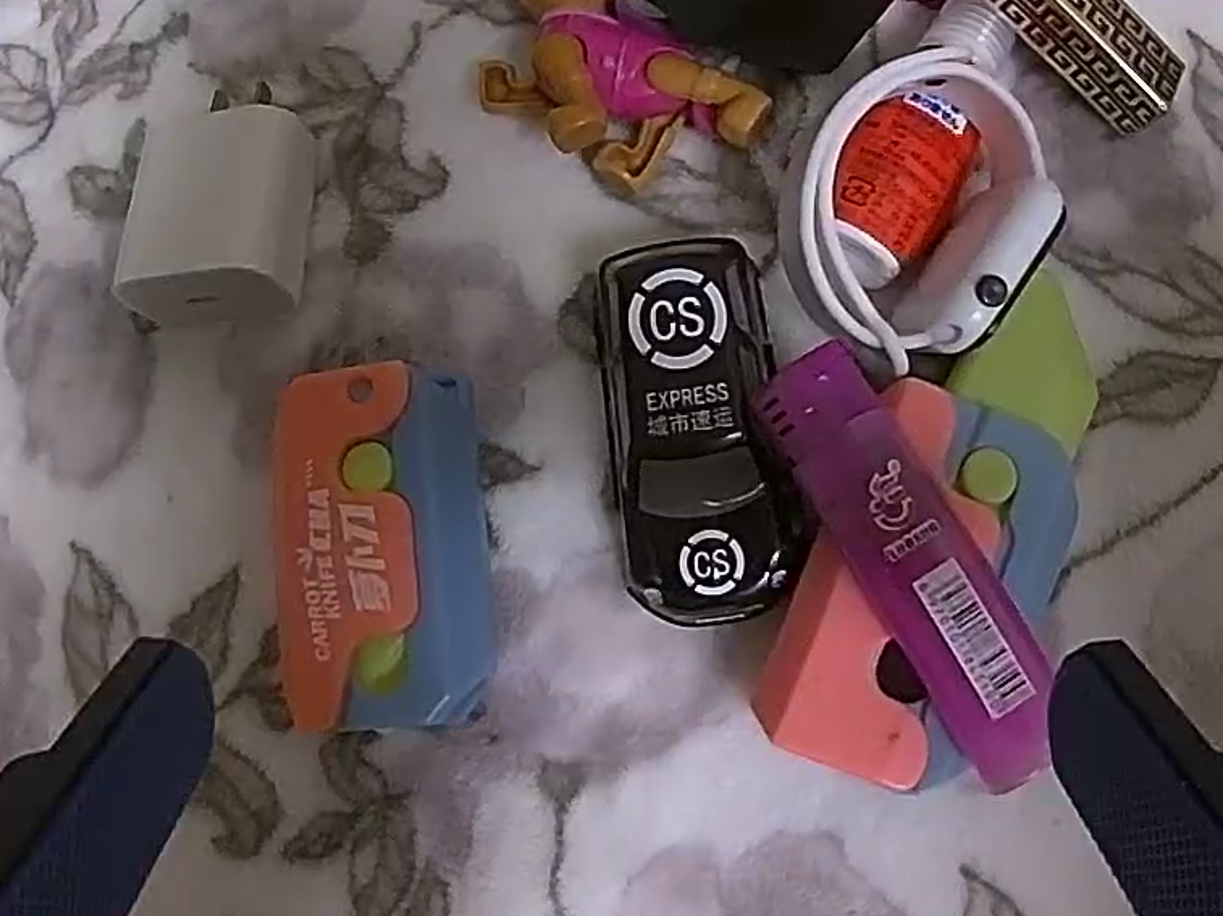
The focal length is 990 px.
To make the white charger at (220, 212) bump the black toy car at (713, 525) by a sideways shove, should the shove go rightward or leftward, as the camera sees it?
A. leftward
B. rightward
B
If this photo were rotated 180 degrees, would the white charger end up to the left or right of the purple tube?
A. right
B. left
A
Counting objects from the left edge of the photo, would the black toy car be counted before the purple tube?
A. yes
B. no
A
